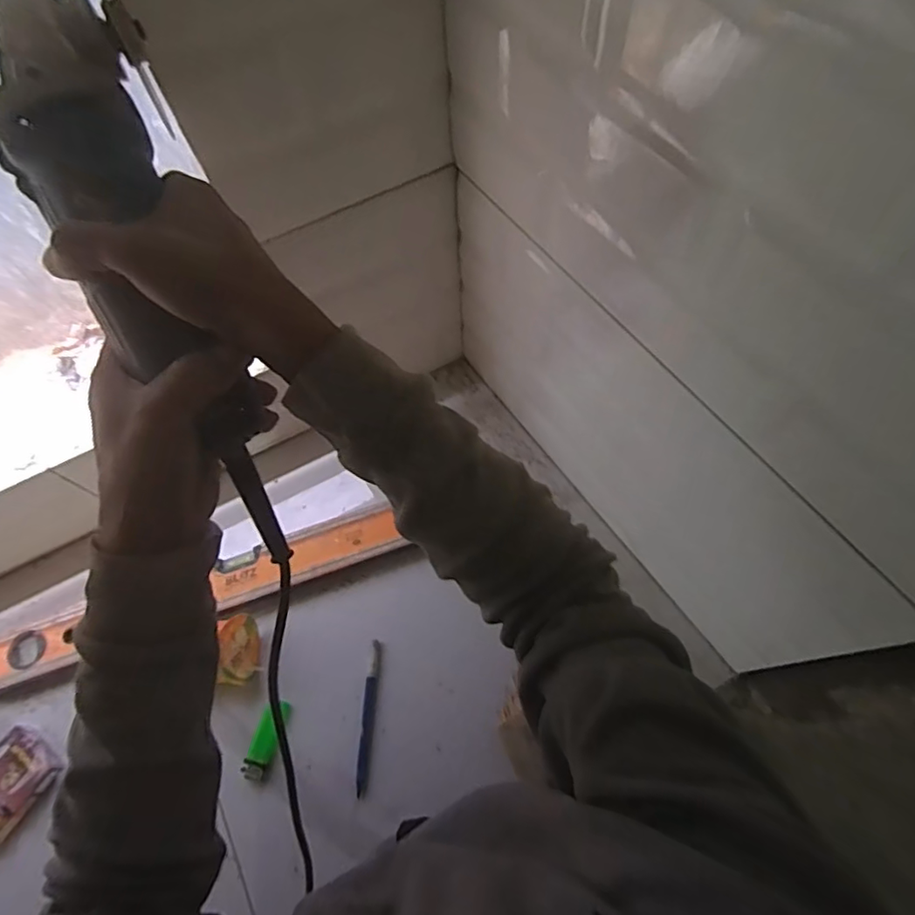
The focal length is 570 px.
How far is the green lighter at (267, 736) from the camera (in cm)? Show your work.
Edge pixels: (282, 701), (251, 781)
Actual size across the view ~ 9.0 cm
Size in pixels = sqrt((282 - 251)**2 + (781 - 701)**2) = 86 px
Depth = focal length * actual size / size in pixels = 570 * 9.0 / 86 = 59.7 cm
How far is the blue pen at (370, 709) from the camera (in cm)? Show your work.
Edge pixels: (377, 639), (359, 799)
Actual size across the view ~ 17.0 cm
Size in pixels = sqrt((377 - 359)**2 + (799 - 639)**2) = 161 px
Depth = focal length * actual size / size in pixels = 570 * 17.0 / 161 = 60.2 cm
